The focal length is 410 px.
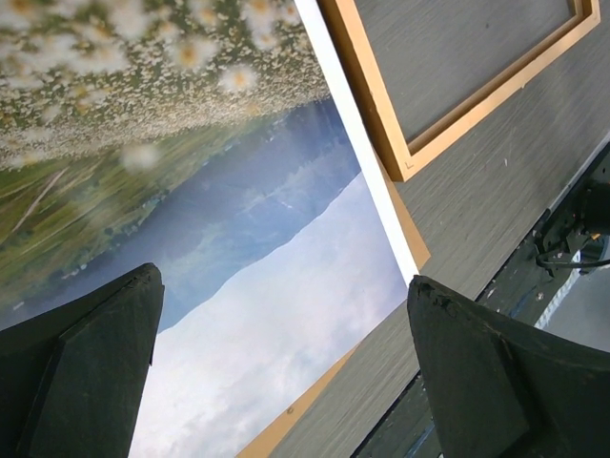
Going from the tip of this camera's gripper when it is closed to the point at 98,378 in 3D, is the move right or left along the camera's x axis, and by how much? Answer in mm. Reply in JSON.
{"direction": "left", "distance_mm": 42}

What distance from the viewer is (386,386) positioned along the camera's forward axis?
1.259 ft

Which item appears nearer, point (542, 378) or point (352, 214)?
point (542, 378)

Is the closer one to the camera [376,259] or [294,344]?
[294,344]

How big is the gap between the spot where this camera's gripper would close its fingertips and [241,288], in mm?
143

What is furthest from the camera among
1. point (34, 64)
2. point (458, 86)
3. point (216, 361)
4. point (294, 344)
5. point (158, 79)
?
point (458, 86)

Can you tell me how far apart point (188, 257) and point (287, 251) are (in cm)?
7.3

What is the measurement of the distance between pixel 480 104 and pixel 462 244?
0.134 m

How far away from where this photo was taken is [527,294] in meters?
0.486

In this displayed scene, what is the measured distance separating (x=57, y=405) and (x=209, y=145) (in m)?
0.200

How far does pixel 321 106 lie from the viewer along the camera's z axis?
29.8cm

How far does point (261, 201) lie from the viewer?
0.284 m

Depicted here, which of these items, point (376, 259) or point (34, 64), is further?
point (376, 259)

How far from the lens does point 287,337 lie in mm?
312

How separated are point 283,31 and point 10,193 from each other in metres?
0.191

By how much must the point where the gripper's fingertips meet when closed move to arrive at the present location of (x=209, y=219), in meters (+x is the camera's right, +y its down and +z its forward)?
(-0.055, -0.025, 0.117)

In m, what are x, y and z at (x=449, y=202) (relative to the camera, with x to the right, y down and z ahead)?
(0.137, -0.025, 0.395)

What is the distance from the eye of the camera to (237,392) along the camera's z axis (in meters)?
0.295

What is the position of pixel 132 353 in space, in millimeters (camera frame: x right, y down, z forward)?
(-50, 36, 116)

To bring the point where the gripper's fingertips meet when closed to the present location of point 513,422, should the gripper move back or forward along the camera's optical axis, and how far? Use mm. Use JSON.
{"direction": "back", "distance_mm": 70}

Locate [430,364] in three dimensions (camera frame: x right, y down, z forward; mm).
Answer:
(38, 41, 125)

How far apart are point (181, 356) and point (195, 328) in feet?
0.066

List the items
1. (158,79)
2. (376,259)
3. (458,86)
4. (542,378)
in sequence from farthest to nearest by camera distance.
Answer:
(458,86)
(376,259)
(158,79)
(542,378)

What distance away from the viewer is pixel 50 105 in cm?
21.2

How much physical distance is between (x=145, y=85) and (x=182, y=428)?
22.2 cm

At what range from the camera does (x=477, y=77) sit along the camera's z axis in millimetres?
390

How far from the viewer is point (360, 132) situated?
1.049ft
